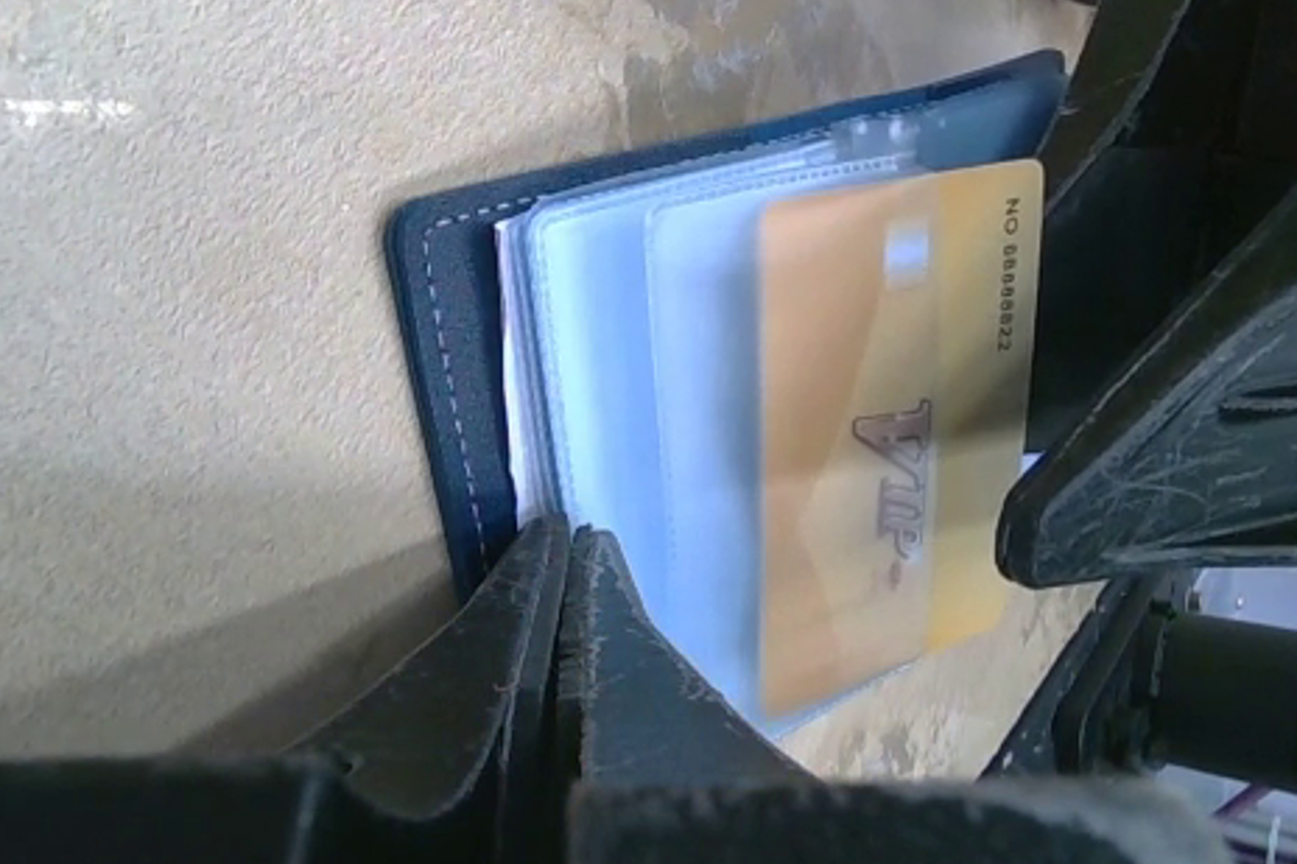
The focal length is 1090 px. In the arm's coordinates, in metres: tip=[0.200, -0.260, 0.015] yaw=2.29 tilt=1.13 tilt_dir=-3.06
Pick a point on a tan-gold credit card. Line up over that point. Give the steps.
Tan-gold credit card: pixel (898, 286)
Going straight down, the gripper lands at: (524, 545)
Gap right in the image ≈ 0.042 m
Gap up in the image ≈ 0.038 m
Image right, in the arm's axes = (cos(yaw), sin(yaw)) = (cos(2.29), sin(2.29)) = (-0.659, 0.752)
Image up, in the arm's axes = (-sin(yaw), cos(yaw)) = (-0.752, -0.659)
Move = gap right · image right + gap up · image up = 0.042 · (-0.659, 0.752) + 0.038 · (-0.752, -0.659) = (-0.056, 0.007) m
Goal = tip + move = (0.200, -0.260) + (-0.056, 0.007) = (0.144, -0.253) m
Length of the move = √((-0.056)² + 0.007²) = 0.056 m
Lined up before moving (within 0.02 m)? 0.056 ≥ 0.02, so no
